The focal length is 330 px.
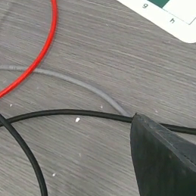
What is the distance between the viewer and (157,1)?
15.48 inches

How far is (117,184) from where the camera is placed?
1.072ft

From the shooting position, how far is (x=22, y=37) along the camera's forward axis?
40.2 centimetres

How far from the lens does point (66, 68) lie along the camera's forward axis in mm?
379

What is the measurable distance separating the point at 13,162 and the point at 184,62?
8.33 inches

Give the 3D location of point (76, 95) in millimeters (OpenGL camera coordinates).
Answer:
(-26, 3, -365)

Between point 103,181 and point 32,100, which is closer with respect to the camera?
point 103,181

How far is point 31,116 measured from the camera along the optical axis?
34.8cm

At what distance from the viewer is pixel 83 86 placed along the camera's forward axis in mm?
366

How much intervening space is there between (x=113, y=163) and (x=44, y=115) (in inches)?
3.44

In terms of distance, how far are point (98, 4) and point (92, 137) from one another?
0.17 meters

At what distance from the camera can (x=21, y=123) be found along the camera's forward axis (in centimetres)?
36.1

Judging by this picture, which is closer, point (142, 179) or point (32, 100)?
point (142, 179)

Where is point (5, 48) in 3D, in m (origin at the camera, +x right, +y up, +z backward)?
(-0.117, 0.063, -0.399)

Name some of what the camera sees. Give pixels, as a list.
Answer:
- grey cable [33,70]
- black cable [71,112]

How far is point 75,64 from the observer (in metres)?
0.38

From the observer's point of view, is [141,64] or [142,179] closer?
[142,179]

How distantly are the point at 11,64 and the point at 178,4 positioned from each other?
0.682 ft
